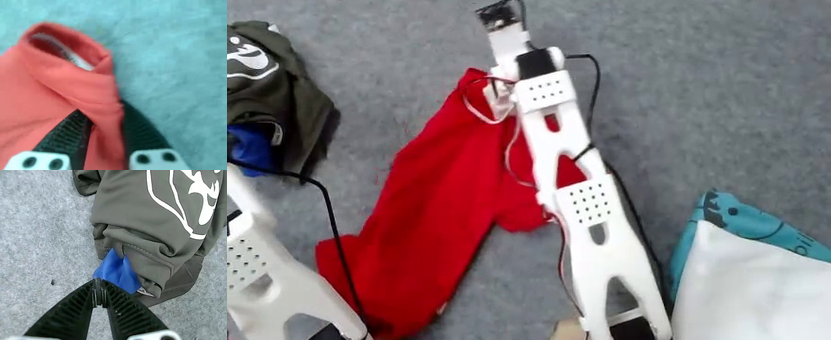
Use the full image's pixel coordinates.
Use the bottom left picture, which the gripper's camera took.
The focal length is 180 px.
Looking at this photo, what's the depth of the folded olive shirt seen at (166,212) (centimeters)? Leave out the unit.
17.7
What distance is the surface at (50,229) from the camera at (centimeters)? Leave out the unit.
21.2
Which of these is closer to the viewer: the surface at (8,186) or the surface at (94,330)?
surface at (8,186)
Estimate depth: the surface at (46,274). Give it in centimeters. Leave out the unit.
21.9
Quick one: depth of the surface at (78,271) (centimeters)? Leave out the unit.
22.2
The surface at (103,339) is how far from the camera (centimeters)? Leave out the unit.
24.0
